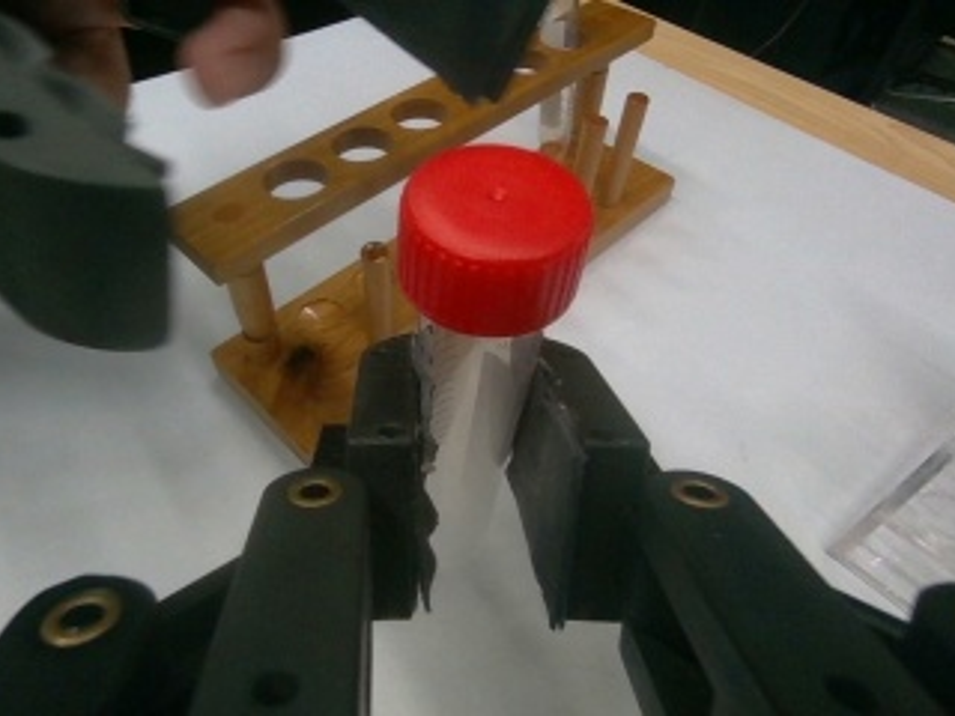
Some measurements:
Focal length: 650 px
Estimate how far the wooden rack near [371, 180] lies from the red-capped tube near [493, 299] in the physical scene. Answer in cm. 17.4 cm
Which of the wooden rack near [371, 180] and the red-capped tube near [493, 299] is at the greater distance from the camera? the wooden rack
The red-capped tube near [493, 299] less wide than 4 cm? yes
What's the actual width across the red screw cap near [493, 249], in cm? 1.7 cm
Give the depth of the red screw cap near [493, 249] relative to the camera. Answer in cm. 5.3 cm
